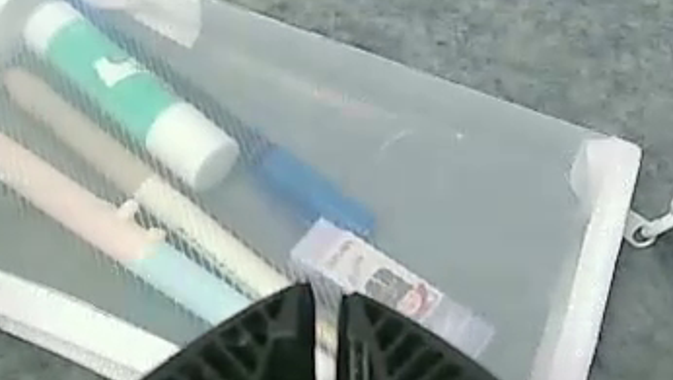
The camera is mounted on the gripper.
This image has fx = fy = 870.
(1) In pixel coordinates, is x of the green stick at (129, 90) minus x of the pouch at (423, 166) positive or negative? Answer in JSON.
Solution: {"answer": "negative"}
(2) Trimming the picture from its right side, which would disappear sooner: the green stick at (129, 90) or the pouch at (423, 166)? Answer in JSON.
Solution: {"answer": "the pouch"}
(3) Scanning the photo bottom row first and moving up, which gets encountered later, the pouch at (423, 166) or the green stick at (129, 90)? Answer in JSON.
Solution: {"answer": "the green stick"}
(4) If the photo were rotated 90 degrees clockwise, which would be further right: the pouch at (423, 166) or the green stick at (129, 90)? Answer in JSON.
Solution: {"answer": "the green stick"}
